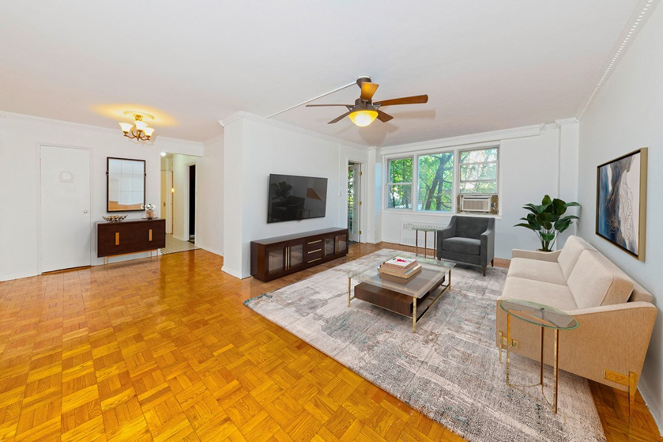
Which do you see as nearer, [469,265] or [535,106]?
[535,106]

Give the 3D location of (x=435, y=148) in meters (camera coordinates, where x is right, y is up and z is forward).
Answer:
(2.39, 1.67, 5.84)

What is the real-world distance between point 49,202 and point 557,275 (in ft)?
24.3

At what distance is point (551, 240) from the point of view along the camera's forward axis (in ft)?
14.5

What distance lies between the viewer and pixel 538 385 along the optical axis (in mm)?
1768

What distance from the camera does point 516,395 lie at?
1.67 meters

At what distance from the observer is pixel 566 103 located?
139 inches

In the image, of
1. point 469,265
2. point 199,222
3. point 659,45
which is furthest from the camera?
point 199,222

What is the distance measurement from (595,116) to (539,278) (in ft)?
7.43

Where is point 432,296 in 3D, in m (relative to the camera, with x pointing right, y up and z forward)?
(1.22, -0.92, 3.07)

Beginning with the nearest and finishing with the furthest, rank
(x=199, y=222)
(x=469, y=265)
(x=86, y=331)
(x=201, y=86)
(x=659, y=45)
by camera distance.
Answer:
(x=659, y=45)
(x=86, y=331)
(x=201, y=86)
(x=469, y=265)
(x=199, y=222)

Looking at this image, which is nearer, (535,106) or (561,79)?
(561,79)

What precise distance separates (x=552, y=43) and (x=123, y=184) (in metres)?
6.65

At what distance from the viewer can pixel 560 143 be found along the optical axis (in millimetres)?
4379

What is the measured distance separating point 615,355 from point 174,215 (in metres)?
8.59

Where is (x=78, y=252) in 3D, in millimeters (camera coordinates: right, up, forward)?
(-4517, -567, 4527)

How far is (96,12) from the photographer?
5.88ft

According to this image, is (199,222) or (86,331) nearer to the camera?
(86,331)

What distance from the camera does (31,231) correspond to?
406cm

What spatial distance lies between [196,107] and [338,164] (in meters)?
3.04

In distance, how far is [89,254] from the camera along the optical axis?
4637 millimetres

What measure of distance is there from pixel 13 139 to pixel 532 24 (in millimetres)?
6655

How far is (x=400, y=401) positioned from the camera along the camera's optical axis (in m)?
1.65
